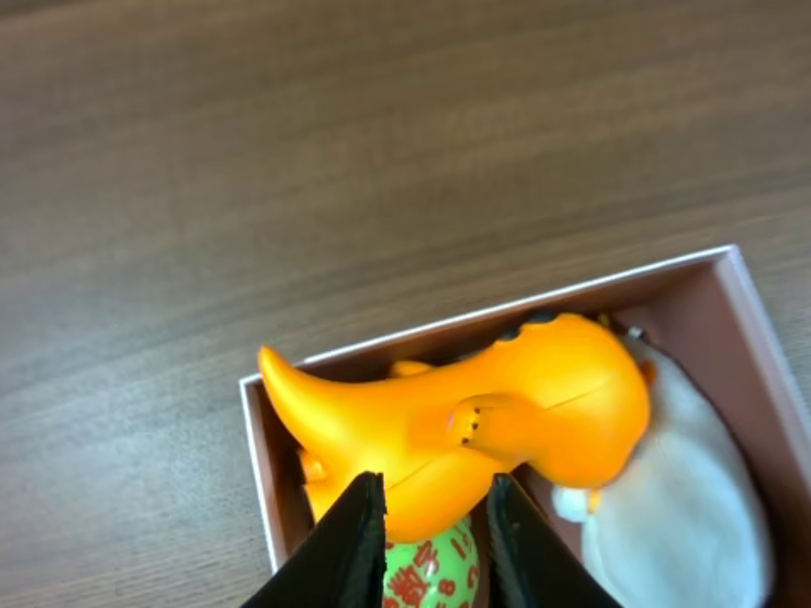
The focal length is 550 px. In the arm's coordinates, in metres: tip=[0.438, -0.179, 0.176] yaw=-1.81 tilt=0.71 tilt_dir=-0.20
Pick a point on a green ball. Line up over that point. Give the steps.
Green ball: pixel (433, 566)
Spot straight below the gripper: (445, 478)
Error right in the picture: about -0.005 m
Error up in the picture: about -0.034 m
Picture right, in the arm's axes = (cos(yaw), sin(yaw)) = (cos(-1.81), sin(-1.81)) = (-0.237, -0.972)
Picture up, in the arm's axes = (-sin(yaw), cos(yaw)) = (0.972, -0.237)
Move = error right * picture right + error up * picture up = -0.005 * (-0.237, -0.972) + (-0.034) * (0.972, -0.237) = (-0.032, 0.013) m
Target = tip + move = (0.438, -0.179) + (-0.032, 0.013) = (0.406, -0.166) m
Length of the move = sqrt((-0.032)^2 + 0.013^2) = 0.035 m
Lined up to begin with (within 0.02 m)? 0.035 >= 0.02, so no
